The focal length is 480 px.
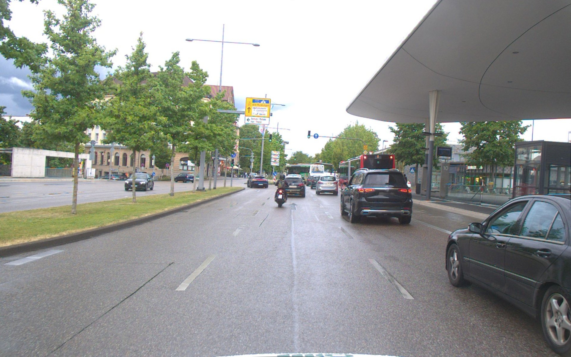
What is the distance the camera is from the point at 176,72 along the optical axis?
1061 inches

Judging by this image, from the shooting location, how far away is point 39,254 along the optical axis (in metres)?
8.90

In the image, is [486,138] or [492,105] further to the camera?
[486,138]

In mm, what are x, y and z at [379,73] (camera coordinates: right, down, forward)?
(5775, -6279, 31094)

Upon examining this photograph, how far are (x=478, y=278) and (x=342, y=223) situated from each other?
974 centimetres

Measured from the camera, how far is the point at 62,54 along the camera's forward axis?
14.9 m

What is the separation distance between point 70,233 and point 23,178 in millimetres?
48021

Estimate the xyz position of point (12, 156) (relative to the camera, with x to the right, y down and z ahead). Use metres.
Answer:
(-35.79, -2.29, 61.96)

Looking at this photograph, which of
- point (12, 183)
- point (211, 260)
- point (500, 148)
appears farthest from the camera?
point (500, 148)

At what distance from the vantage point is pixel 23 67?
9597 millimetres

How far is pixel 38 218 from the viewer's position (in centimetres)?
1418

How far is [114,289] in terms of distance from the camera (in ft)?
20.9

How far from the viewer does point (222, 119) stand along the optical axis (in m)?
40.0

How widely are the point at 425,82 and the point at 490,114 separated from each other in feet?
47.9

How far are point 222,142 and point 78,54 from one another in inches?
959

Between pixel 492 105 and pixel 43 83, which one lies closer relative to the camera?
pixel 43 83

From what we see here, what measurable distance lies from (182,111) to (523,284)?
2427 centimetres

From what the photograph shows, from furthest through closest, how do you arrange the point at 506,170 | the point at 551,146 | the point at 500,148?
the point at 506,170 → the point at 500,148 → the point at 551,146

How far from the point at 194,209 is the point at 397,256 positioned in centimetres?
1260

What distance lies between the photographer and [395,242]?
1169 centimetres

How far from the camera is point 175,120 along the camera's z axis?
89.4ft

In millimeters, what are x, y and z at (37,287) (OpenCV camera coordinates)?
(-3385, 1428, 6445)

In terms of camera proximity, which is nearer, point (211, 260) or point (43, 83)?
point (211, 260)
